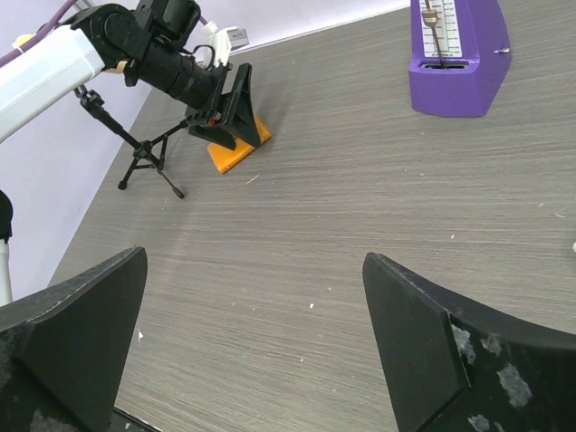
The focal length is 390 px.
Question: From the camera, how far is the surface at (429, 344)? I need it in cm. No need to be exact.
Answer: 10 centimeters

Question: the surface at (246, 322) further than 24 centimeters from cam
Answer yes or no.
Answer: Yes

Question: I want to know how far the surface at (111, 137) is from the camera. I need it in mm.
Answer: 913 millimeters

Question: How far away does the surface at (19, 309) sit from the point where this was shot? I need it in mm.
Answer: 85 millimeters

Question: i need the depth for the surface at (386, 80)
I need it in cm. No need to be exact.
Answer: 59 centimeters

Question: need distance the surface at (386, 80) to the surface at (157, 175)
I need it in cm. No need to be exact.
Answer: 45 centimeters

